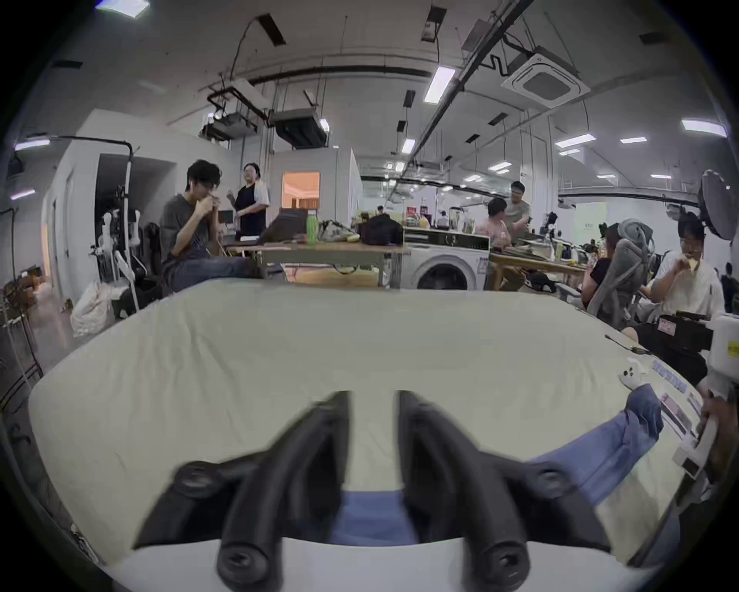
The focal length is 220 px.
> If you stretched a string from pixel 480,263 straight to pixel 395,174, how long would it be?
roughly 7.22 m
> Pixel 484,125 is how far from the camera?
roughly 5.53 m
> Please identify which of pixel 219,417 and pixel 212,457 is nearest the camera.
pixel 212,457
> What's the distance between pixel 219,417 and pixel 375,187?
roughly 8.20 m
